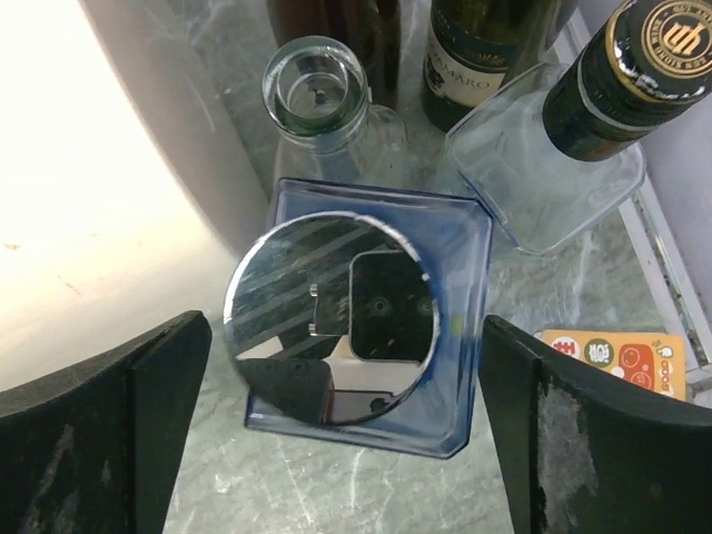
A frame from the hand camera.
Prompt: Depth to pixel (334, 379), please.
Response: The depth is 10.9 cm.

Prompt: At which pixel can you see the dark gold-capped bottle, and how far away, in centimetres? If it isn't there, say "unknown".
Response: (653, 61), 10.2 cm

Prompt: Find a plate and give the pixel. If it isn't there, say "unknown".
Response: unknown

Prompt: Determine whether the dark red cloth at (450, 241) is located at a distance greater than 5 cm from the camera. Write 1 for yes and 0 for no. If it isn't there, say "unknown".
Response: unknown

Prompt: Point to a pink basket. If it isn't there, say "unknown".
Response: unknown

